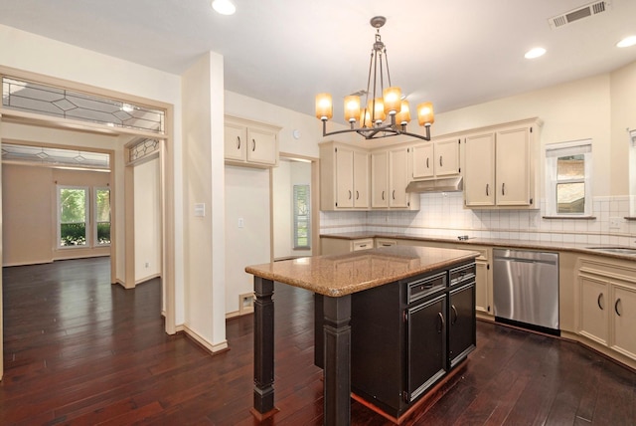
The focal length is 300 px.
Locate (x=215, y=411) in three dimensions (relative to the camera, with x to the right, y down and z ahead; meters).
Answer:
(-0.68, 1.32, 2.03)

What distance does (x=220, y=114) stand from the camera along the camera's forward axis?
2953 millimetres

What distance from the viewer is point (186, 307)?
3387 mm

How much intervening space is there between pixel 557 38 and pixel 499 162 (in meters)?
1.47

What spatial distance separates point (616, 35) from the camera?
2602 millimetres

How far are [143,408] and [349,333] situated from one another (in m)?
1.59

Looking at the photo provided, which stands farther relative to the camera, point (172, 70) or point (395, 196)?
point (395, 196)

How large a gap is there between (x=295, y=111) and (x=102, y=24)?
2.63 m

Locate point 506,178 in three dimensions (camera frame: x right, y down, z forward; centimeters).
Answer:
(233, -42, 376)

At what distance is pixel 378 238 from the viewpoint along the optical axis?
4.85 meters

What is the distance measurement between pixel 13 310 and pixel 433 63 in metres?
6.00

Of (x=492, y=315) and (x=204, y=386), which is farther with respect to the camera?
(x=492, y=315)

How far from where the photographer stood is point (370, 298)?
1998 millimetres

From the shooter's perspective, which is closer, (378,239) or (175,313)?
(175,313)

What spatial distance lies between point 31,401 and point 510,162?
503cm

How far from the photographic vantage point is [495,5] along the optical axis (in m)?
2.22

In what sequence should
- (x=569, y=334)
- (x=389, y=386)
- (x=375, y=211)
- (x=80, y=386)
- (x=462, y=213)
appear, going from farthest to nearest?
(x=375, y=211)
(x=462, y=213)
(x=569, y=334)
(x=80, y=386)
(x=389, y=386)

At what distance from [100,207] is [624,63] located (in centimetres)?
1137

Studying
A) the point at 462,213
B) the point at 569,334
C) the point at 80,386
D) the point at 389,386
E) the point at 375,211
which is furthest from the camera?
the point at 375,211

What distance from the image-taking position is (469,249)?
378cm

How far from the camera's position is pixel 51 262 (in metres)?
7.70

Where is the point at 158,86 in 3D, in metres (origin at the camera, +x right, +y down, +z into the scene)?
(-1.71, -1.36, 3.26)

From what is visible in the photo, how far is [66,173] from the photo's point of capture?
8.23m
